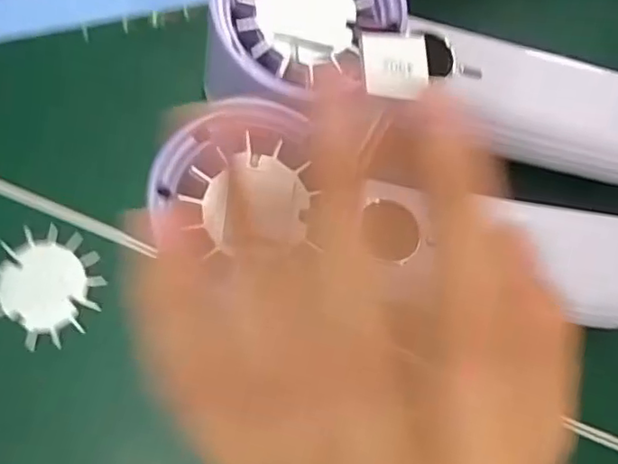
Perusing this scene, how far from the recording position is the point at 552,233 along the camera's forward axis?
216 mm

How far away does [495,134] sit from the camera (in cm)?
21.3

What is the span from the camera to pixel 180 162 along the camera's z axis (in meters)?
0.175

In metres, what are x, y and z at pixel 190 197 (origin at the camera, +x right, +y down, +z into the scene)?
(-0.036, -0.011, 0.179)

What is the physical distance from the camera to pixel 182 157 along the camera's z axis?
0.176 metres

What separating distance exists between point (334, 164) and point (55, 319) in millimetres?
120

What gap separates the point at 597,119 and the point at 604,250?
0.048 m

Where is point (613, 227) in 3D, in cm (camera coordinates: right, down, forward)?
(11.2, -0.2, 22.1)

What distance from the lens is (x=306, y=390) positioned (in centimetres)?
16.8

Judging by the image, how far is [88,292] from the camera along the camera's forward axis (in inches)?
8.68

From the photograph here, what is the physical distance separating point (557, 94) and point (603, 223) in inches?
1.98

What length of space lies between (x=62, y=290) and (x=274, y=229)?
9.3cm

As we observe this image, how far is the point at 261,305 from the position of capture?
0.174 m

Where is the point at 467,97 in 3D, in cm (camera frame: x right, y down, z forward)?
(5.6, -4.7, 21.0)

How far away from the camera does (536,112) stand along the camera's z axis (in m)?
0.216

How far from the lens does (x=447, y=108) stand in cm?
20.8

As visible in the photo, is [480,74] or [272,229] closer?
[272,229]

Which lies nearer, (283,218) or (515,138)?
(283,218)

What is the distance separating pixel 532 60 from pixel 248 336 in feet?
0.478

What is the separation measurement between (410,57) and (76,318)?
151mm

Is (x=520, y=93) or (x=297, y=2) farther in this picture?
(x=520, y=93)
